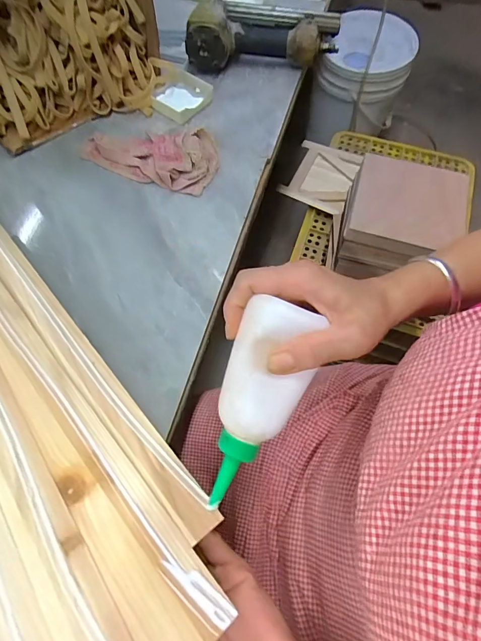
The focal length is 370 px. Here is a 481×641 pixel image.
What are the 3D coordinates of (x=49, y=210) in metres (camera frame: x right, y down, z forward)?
(-0.242, -0.139, 0.464)

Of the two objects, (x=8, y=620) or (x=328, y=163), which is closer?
(x=8, y=620)

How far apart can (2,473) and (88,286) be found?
0.22m

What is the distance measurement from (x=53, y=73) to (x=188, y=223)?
280 millimetres

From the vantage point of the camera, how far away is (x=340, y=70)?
3.555ft

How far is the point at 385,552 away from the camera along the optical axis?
181mm

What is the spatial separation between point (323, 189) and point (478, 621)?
93.9 centimetres

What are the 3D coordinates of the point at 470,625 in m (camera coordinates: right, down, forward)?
(0.079, 0.105, 0.126)

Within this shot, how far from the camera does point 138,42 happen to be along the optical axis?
0.51 meters

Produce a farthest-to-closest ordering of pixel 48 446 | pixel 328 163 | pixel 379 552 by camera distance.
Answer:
pixel 328 163 → pixel 48 446 → pixel 379 552

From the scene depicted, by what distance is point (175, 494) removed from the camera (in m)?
0.27

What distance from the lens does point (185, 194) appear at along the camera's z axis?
1.549ft

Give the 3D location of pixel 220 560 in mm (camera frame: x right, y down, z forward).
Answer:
(-15, 180, 275)

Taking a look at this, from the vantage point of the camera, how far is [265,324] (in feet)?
0.80

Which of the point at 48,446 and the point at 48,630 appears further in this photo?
the point at 48,446

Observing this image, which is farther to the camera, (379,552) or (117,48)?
(117,48)

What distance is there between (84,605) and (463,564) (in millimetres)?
222

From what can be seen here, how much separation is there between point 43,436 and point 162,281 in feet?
0.68

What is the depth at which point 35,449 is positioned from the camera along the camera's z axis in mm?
270

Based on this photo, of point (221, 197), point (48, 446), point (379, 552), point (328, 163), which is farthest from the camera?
point (328, 163)

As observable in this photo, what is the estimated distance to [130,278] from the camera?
426 millimetres

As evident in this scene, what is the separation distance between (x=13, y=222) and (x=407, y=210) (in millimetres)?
576

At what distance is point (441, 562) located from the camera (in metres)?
0.15
